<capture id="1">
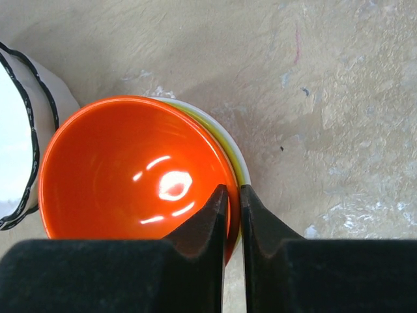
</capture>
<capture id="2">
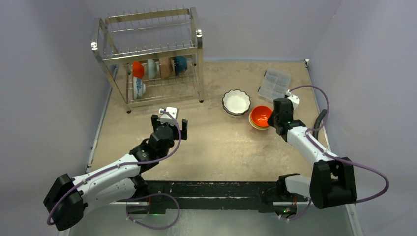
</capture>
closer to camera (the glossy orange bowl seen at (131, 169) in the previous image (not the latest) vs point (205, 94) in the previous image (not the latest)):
the glossy orange bowl seen at (131, 169) in the previous image (not the latest)
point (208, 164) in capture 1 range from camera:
0.17m
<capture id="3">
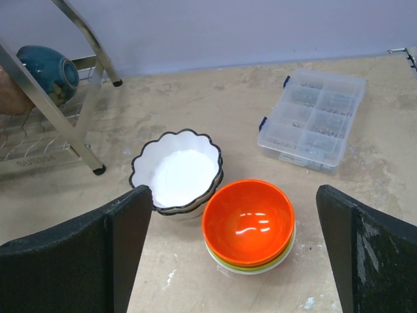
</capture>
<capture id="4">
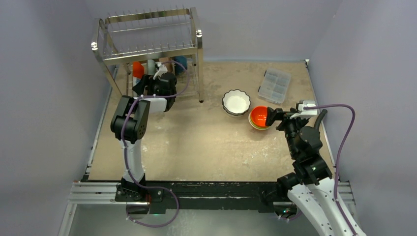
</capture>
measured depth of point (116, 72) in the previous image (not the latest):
0.70m
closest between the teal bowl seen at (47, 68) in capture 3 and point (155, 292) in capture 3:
point (155, 292) in capture 3
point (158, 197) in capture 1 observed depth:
0.19m
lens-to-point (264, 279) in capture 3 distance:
0.37m
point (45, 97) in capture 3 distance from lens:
0.42m
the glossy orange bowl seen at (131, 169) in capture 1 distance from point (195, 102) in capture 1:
0.07m
